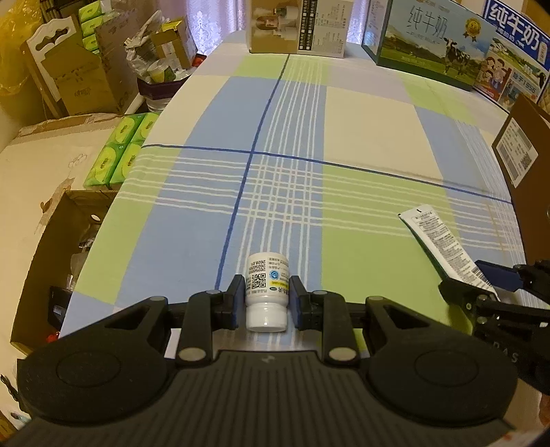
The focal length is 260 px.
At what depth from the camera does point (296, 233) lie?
20.3cm

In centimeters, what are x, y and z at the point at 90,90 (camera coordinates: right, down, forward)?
(-68.0, -49.2, 71.5)

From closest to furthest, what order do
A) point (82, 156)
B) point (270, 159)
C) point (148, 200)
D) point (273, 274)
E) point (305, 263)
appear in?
1. point (273, 274)
2. point (305, 263)
3. point (148, 200)
4. point (270, 159)
5. point (82, 156)

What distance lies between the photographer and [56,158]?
667 mm

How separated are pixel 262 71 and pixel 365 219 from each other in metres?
0.295

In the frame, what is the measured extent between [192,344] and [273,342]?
0.333ft

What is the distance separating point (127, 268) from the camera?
179 millimetres

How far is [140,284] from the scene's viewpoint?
17.2cm

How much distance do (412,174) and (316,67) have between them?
26.1 centimetres

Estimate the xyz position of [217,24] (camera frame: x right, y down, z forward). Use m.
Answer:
(-0.289, -1.098, 1.120)

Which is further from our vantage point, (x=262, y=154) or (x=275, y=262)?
(x=262, y=154)

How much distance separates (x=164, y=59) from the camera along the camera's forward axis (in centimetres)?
76.3

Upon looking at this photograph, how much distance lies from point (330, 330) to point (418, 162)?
26.2cm

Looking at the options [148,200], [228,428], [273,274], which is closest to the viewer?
[228,428]

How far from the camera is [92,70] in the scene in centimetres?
65.0

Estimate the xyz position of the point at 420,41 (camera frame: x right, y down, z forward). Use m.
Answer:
(0.303, -0.354, 0.349)

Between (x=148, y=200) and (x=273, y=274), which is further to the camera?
(x=148, y=200)

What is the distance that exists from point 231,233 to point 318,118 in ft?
0.607

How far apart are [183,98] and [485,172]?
0.439 metres

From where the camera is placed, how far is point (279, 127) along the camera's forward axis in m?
0.278

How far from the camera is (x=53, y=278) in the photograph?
36.8 centimetres

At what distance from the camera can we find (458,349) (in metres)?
0.051

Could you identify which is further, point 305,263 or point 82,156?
point 82,156
